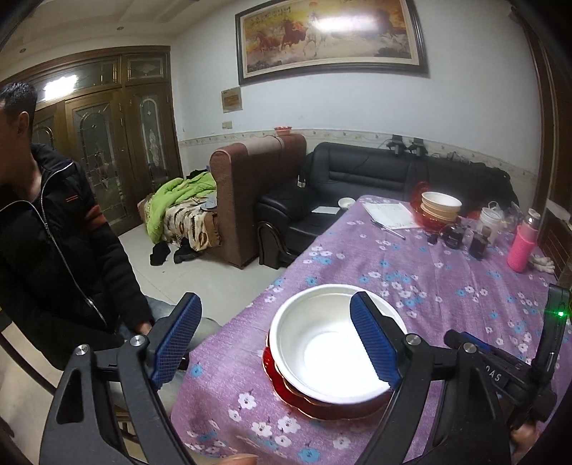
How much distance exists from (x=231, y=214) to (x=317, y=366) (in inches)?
51.40

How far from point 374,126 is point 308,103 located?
0.638m

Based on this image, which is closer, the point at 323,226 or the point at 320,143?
the point at 323,226

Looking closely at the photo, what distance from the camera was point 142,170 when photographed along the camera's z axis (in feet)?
8.415

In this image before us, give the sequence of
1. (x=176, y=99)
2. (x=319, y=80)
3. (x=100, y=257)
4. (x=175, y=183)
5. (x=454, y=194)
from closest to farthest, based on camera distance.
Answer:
(x=100, y=257) < (x=454, y=194) < (x=319, y=80) < (x=175, y=183) < (x=176, y=99)

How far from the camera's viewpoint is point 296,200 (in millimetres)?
1498

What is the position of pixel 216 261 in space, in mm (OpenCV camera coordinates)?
(-486, 224, 1775)

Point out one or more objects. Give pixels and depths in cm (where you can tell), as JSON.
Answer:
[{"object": "pink bottle", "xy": [521, 246]}, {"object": "black jacket", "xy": [53, 250]}, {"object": "red plate", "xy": [424, 220], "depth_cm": 56.2}, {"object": "white bowl", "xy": [335, 353], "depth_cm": 21.8}]

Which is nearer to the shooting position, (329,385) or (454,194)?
(329,385)

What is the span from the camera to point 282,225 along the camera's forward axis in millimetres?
1454

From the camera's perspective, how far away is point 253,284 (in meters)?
1.516

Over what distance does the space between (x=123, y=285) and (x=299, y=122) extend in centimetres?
197.7

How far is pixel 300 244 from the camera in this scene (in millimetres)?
1406

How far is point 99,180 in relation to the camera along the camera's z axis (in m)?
2.048

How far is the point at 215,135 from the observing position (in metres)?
2.550

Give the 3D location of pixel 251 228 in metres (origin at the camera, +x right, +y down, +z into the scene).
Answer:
(-0.168, -0.042, 1.587)

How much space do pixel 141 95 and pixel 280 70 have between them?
6.402 ft

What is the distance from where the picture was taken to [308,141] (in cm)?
193.9
